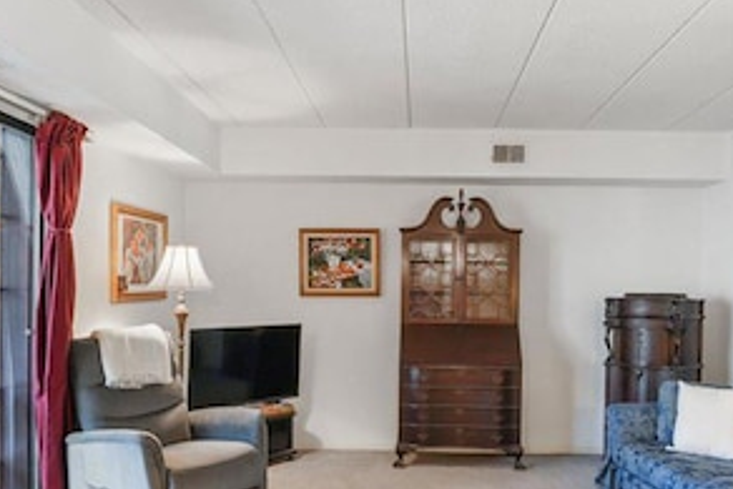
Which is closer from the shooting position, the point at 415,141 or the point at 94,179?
the point at 94,179

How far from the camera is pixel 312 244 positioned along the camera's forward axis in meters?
5.93

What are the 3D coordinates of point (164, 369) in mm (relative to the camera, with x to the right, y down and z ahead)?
(-1164, 748, 4151)

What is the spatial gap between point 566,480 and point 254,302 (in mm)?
2857

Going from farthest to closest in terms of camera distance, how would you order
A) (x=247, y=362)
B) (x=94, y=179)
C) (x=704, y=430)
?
(x=247, y=362)
(x=94, y=179)
(x=704, y=430)

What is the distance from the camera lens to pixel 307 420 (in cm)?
585

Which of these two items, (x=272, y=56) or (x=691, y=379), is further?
(x=691, y=379)

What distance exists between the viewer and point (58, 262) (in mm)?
3827

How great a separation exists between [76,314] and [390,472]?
2.42 m

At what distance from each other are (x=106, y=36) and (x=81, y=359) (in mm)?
1659

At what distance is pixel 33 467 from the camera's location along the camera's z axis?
3802mm

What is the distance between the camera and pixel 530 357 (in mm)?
5681

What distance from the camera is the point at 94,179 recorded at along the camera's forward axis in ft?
14.7

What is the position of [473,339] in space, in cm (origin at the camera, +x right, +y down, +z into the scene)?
(83, 75, 537)

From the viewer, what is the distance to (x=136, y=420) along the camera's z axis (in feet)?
13.0

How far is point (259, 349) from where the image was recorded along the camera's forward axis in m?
5.42

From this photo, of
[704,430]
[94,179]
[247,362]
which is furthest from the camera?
[247,362]

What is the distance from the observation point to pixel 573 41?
3.49m

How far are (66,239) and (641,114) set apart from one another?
365 cm

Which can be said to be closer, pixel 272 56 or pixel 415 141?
pixel 272 56

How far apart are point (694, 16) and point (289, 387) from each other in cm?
381

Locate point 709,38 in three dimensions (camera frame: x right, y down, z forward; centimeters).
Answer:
(162, -95, 338)

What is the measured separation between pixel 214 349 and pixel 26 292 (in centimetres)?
152
